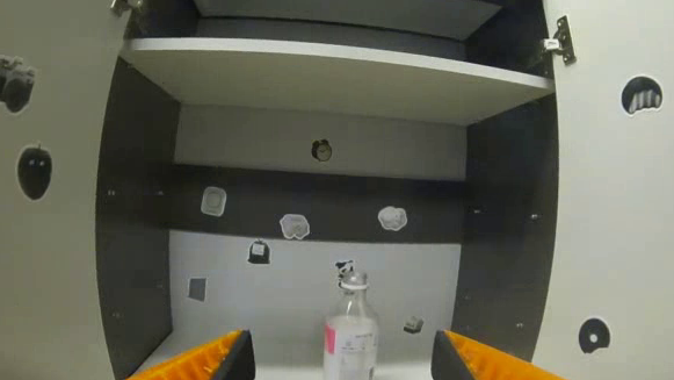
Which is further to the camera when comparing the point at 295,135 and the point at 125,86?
the point at 295,135

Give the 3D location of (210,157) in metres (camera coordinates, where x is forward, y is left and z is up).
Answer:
(0.570, 0.204, 0.058)

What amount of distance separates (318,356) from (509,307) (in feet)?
0.981

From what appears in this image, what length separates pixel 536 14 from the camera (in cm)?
37.6

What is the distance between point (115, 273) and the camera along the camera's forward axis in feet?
1.145

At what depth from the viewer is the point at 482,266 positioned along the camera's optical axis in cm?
51.9

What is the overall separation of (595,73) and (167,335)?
0.715m

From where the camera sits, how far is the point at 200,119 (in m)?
0.568

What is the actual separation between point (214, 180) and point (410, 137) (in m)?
0.329

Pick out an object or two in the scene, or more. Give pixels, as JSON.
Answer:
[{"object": "clear bottle", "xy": [348, 348]}]

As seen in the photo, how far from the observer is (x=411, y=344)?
58.0cm

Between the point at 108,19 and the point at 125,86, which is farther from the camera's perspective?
the point at 125,86

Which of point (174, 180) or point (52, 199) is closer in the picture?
point (52, 199)

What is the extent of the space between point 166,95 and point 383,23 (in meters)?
0.381

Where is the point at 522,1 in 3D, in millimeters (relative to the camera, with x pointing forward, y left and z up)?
(407, -259, 295)

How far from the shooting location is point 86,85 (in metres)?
0.254

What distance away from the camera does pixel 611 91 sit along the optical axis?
0.861 ft

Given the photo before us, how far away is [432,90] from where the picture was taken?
1.408ft
